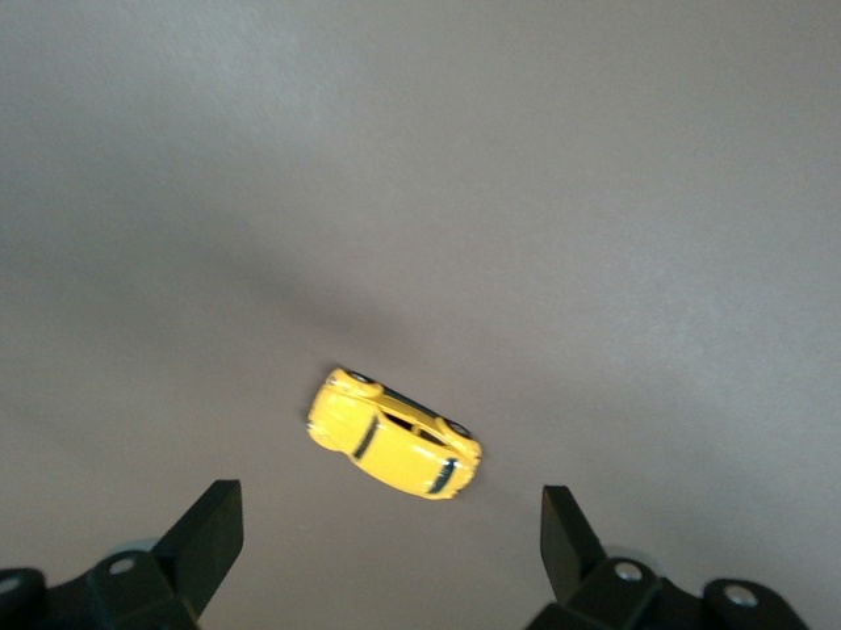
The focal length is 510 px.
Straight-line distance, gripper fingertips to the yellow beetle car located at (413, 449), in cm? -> 12.4
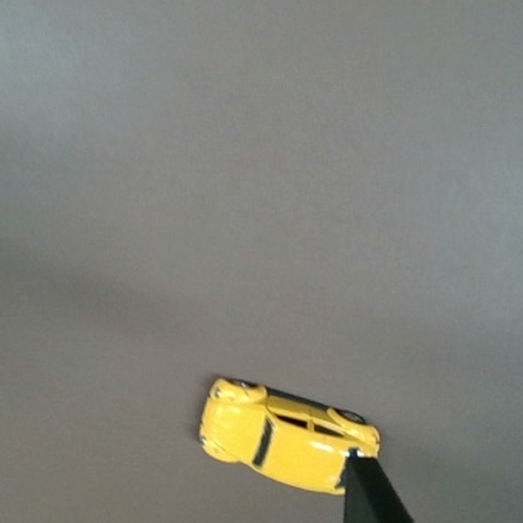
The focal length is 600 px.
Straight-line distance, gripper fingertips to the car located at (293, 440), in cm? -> 18.4
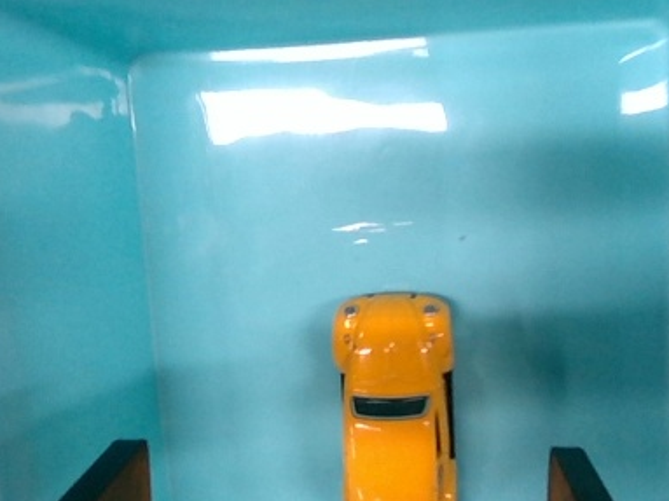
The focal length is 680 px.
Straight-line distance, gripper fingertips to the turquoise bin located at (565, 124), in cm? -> 16.7
